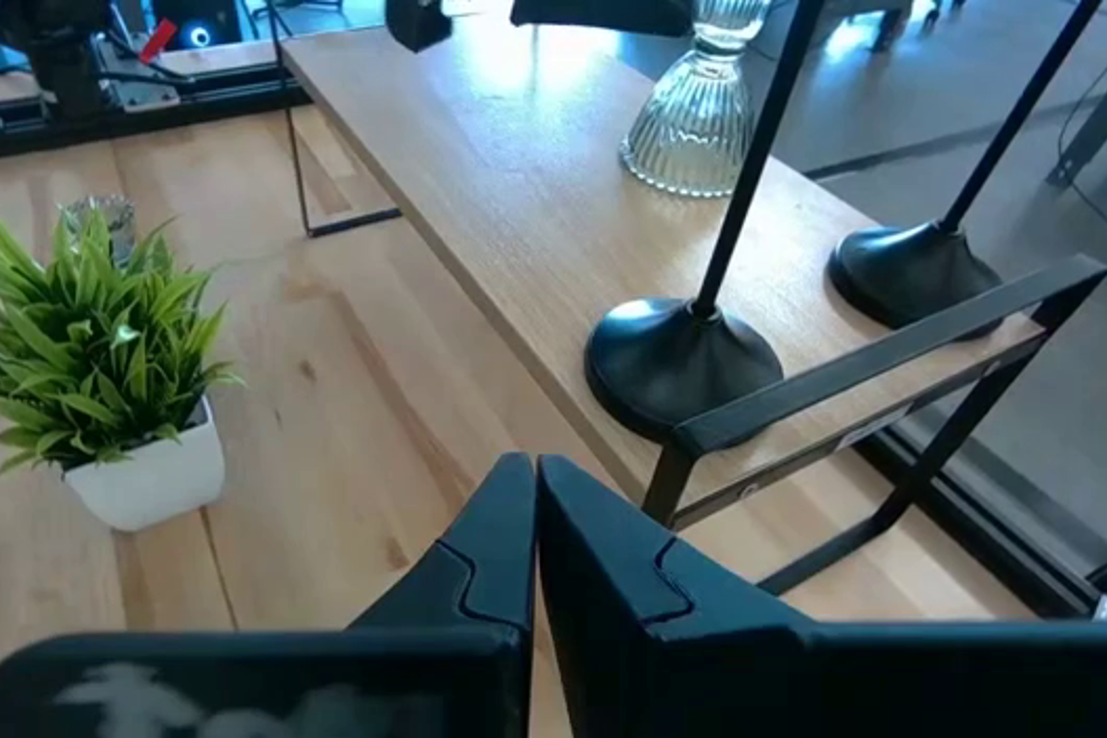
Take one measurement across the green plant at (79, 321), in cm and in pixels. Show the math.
Real size ≈ 10.8 cm
Endpoints: (58, 464), (95, 214)
Size in pixels = √((95 − 58)² + (464 − 214)²) = 253 px
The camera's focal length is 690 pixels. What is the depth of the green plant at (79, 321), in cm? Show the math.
Distance from the camera = focal length × real size ÷ size in pixels = 690 × 10.8 ÷ 253 = 29.5 cm
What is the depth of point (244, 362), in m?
0.438
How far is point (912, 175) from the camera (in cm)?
239.2
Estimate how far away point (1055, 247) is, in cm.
211.1
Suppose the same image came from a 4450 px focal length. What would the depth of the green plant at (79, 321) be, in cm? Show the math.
Distance from the camera = focal length × real size ÷ size in pixels = 4450 × 10.8 ÷ 253 = 190.0 cm
